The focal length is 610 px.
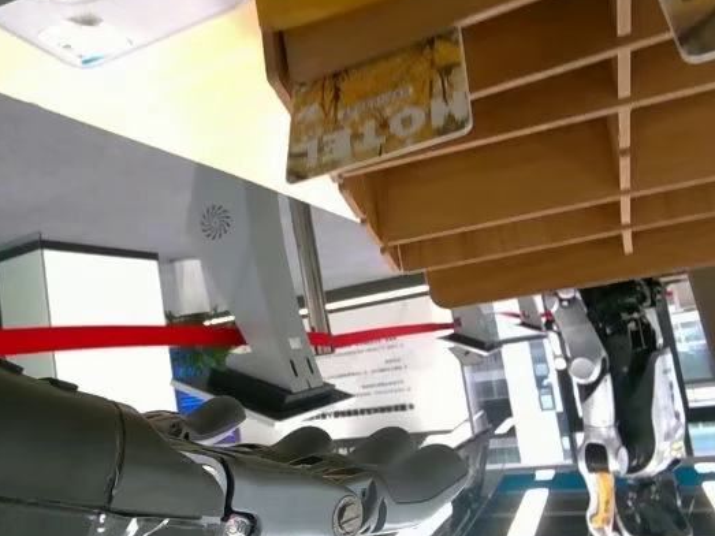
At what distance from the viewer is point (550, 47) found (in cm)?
19.9

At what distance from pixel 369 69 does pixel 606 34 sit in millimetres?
72

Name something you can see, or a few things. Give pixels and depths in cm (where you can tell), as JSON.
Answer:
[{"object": "rack", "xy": [607, 140]}, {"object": "room key card", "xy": [378, 104], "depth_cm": 18.1}]

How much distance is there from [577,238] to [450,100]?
0.439 ft

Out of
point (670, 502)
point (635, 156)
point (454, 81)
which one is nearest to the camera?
point (454, 81)

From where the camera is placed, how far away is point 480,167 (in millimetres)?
269

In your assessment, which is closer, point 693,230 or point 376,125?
point 376,125

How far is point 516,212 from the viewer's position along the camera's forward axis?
261 mm

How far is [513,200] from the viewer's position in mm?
262

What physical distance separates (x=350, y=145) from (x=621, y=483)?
2202 mm

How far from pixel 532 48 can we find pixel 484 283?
142mm

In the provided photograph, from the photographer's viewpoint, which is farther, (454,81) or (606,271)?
(606,271)

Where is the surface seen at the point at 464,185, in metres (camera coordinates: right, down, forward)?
(0.046, -0.036, 0.270)

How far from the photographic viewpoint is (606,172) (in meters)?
0.253

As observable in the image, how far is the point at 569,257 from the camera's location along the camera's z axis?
307 mm

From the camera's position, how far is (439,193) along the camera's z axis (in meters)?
0.273

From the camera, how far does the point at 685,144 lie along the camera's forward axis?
245 millimetres

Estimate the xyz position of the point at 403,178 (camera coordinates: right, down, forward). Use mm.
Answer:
(20, -40, 280)
